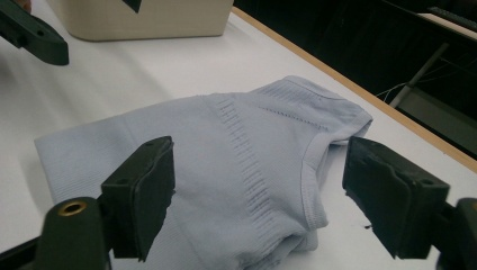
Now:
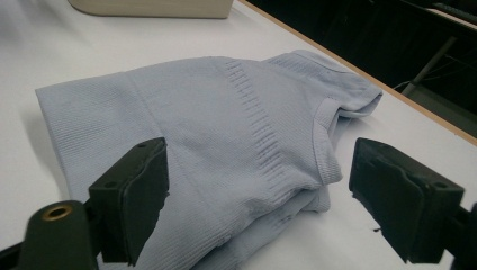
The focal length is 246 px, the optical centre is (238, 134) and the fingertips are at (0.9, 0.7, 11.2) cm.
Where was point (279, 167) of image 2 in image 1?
[268, 213]
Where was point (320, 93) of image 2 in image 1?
[311, 123]
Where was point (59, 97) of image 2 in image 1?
[57, 147]
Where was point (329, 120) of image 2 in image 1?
[318, 159]
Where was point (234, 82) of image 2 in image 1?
[226, 124]
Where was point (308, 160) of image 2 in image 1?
[296, 206]
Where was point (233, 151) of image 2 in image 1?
[224, 199]
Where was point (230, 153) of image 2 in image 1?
[221, 201]
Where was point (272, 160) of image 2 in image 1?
[261, 206]
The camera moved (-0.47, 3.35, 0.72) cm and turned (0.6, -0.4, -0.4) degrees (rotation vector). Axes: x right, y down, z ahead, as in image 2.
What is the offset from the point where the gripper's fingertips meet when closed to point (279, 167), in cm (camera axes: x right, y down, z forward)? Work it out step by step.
Match in image 1: (268, 213)
Lens distortion: small
Corrected for the turn = (268, 213) rotated by (-0.6, 0.4, 0.4) degrees = (269, 216)
Parallax in y = 216 − 167 = 49 px
Pixels from centre = 216 − 134 = 82 px
Depth = (focal length × move down − pixels from centre × move ahead) ÷ parallax = (246 × 3.35 − 82 × 0.72) ÷ 49 = (824.1 − 59.04) ÷ 49 = 765.06 ÷ 49 = 15.6 cm
Right of the camera = (x − centre x) × depth ÷ focal length = (279 − 238) × 15.6 ÷ 246 = 2.6 cm
Down from the camera = (y − centre y) × depth ÷ focal length = (167 − 134) × 15.6 ÷ 246 = 2.1 cm
From the fingertips = (right, down, depth) − fingertips = (2.6, 2.1, 15.6) − (0.9, 0.7, 11.2) = (1.7, 1.4, 4.4) cm
Between the fingers? no
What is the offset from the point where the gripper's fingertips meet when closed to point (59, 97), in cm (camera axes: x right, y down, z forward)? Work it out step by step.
Match in image 1: (57, 147)
Lens distortion: small
Corrected for the turn = (57, 147) rotated by (-0.6, 0.4, 0.4) degrees = (59, 148)
Parallax in y = 148 − 97 = 51 px
Pixels from centre = 148 − 134 = 14 px
Depth = (focal length × move down − pixels from centre × move ahead) ÷ parallax = (246 × 3.35 − 14 × 0.72) ÷ 51 = (824.1 − 10.08) ÷ 51 = 814.02 ÷ 51 = 16.0 cm
Right of the camera ≈ -11.8 cm
Down from the camera ≈ -2.5 cm
From the fingertips = (right, down, depth) − fingertips = (-11.8, -2.5, 16.0) − (0.9, 0.7, 11.2) = (-12.7, -3.2, 4.8) cm
Between the fingers? no
